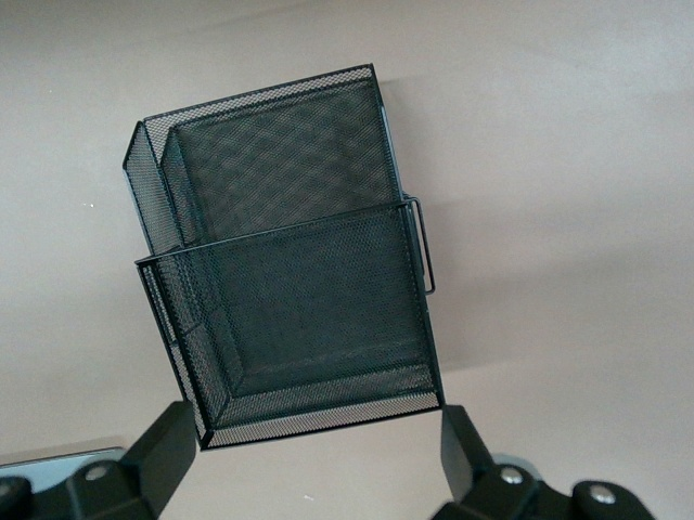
### Taking depth into account, what's the distance between the surface at (496, 176) and the surface at (56, 219) (cm)? Answer in JSON.
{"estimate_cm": 54.6}

### I'd like the distance from the camera to the surface at (461, 371). I need it in cm. Answer in JSON.
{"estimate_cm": 54.8}

### Which object lies further away from the lens, the surface at (431, 347) or the surface at (204, 223)? Answer in JSON.
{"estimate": "surface at (204, 223)"}

